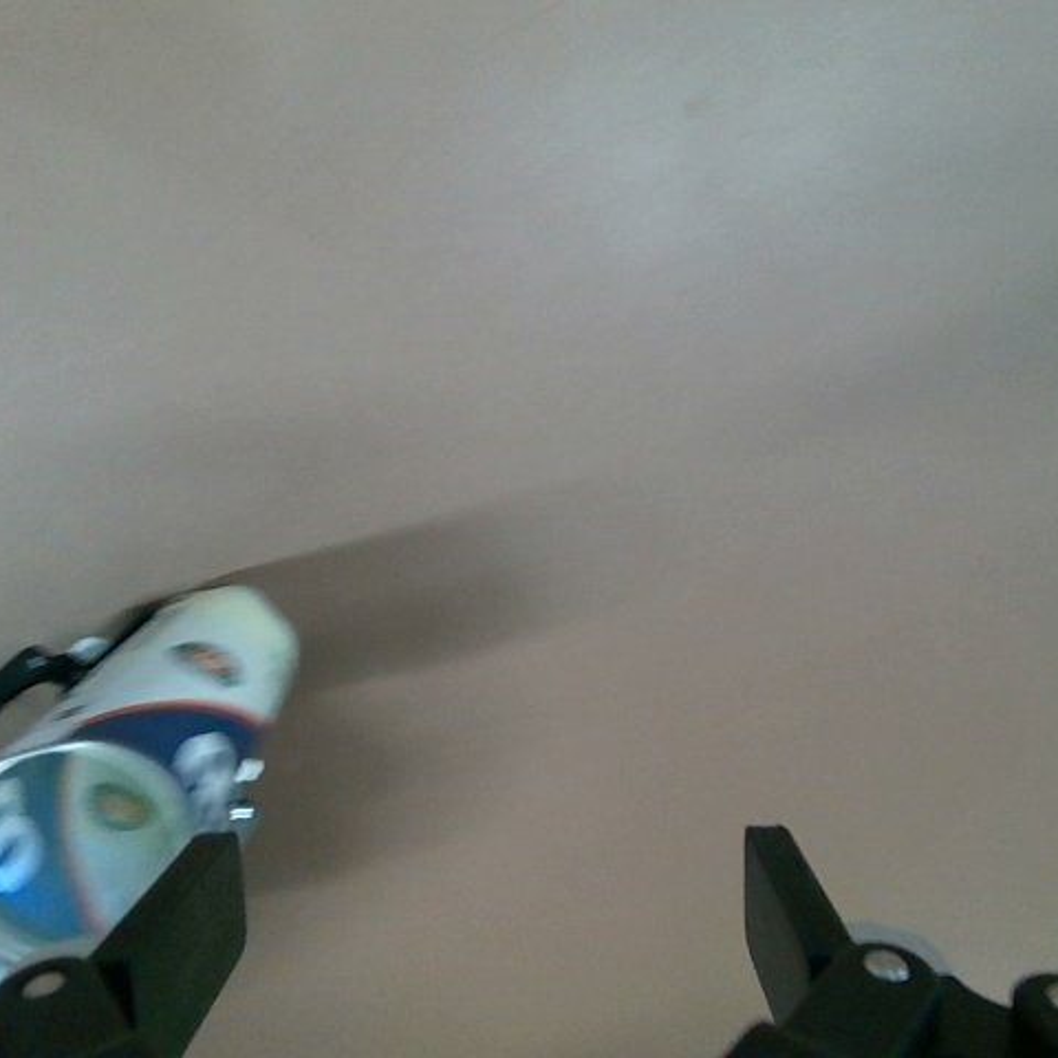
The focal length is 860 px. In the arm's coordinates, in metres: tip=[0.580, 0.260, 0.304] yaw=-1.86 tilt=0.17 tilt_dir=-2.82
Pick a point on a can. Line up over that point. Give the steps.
Can: at (109, 761)
Spot straight below the gripper: (470, 502)
Error right in the image ≈ -0.126 m
Error up in the image ≈ -0.046 m
Image right, in the arm's axes = (cos(yaw), sin(yaw)) = (cos(-1.86), sin(-1.86)) = (-0.285, -0.958)
Image up, in the arm's axes = (-sin(yaw), cos(yaw)) = (0.958, -0.285)
Move = error right × image right + error up × image up = -0.126 × (-0.285, -0.958) + (-0.046) × (0.958, -0.285) = (-0.008, 0.134) m
New position = tip + move = (0.580, 0.260) + (-0.008, 0.134) = (0.572, 0.394) m
Length of the move = √((-0.008)² + 0.134²) = 0.134 m
Lined up before moving (within 0.02 m)? 0.134 ≥ 0.02, so no
